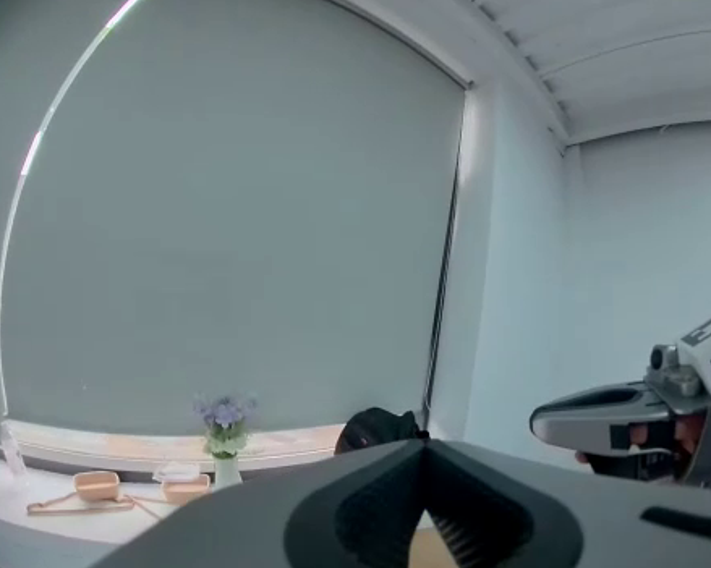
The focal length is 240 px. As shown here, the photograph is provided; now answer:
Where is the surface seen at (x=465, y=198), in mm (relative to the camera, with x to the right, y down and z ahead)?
(535, -455, 1143)

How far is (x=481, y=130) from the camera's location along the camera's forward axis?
112.5cm

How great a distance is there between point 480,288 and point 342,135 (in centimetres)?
84.7

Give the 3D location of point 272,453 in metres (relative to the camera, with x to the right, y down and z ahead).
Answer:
(-0.391, 0.703, 0.910)

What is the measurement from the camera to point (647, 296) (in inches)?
32.42

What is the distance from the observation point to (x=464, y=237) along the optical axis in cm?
110.2

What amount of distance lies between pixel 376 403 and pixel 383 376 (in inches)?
4.93

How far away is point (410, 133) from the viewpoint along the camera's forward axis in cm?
107.6

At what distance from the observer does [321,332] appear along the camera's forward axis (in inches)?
35.11

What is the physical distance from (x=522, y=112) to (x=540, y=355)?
1558mm

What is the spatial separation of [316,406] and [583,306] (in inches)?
68.62

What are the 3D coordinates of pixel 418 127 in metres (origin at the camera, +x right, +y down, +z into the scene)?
(0.269, -0.781, 1.097)

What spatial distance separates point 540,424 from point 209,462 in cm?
111.6

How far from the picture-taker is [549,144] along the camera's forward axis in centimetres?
133.9

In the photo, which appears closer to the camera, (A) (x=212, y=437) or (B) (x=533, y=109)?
(A) (x=212, y=437)

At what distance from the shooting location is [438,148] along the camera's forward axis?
115.4 cm

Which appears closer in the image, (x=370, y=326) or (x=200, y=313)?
(x=200, y=313)

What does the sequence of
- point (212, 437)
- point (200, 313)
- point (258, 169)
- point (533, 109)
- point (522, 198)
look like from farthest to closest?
point (533, 109) > point (522, 198) > point (258, 169) > point (200, 313) > point (212, 437)

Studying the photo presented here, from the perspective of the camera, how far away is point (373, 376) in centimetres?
97.1

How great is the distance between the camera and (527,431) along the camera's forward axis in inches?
42.84

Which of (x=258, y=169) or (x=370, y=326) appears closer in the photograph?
(x=258, y=169)

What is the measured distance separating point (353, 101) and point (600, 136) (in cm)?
187.4

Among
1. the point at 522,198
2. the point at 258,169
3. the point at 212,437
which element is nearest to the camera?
the point at 212,437
